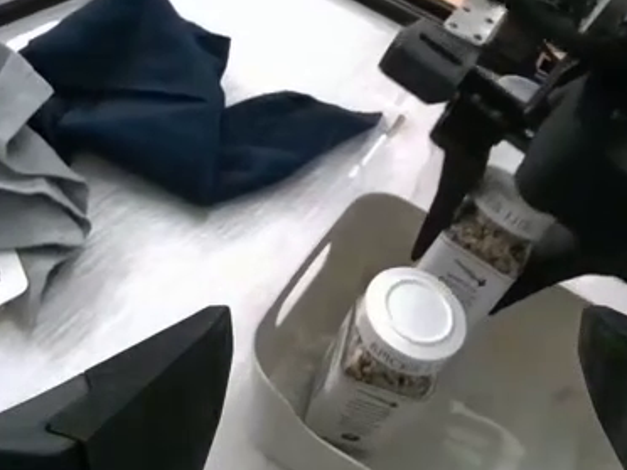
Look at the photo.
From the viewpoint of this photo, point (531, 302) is 30 centimetres away.
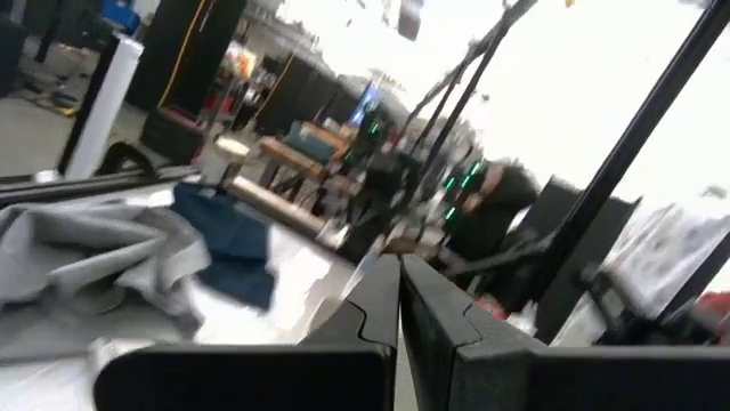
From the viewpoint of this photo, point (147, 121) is 340 centimetres away.
